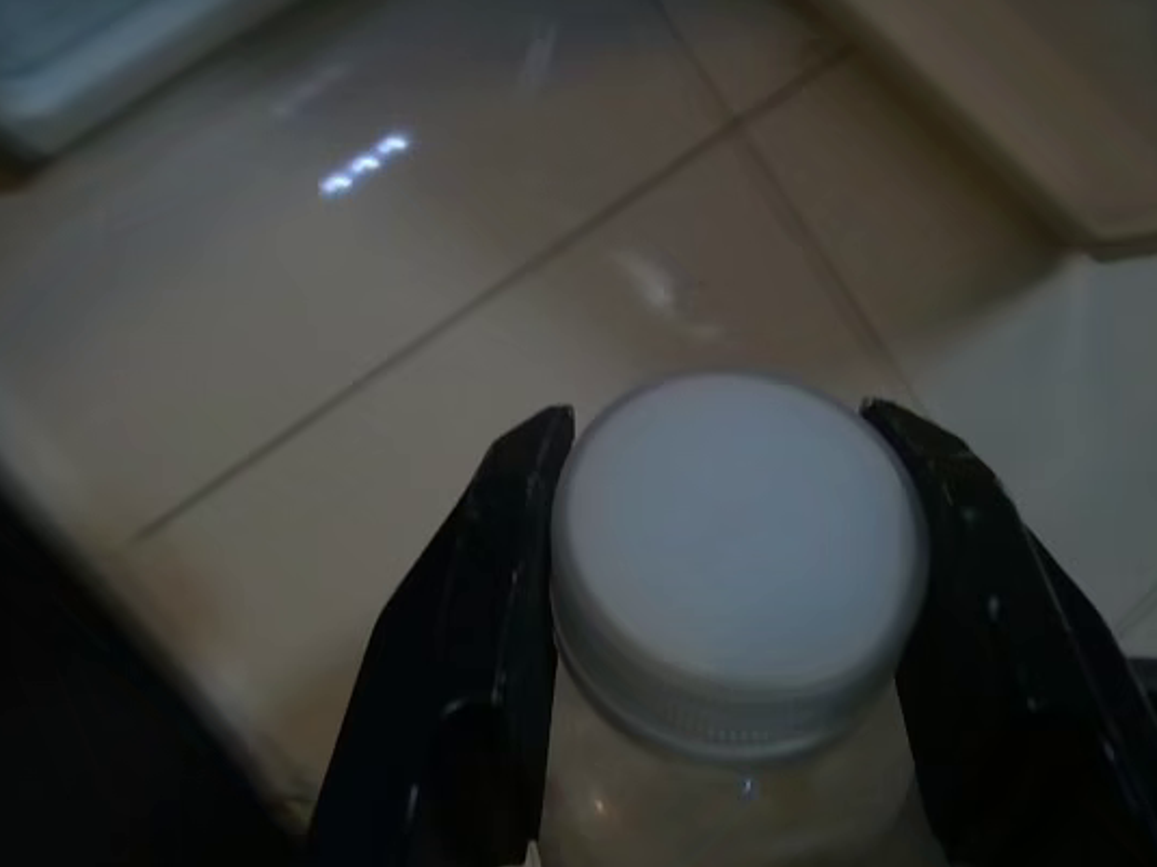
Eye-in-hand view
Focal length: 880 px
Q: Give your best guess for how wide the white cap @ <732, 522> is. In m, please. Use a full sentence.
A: The white cap @ <732, 522> measures 0.033 m across.
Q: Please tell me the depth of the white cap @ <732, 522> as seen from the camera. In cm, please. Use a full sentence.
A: Relative to the camera, the white cap @ <732, 522> sits at a depth of 7.9 cm.
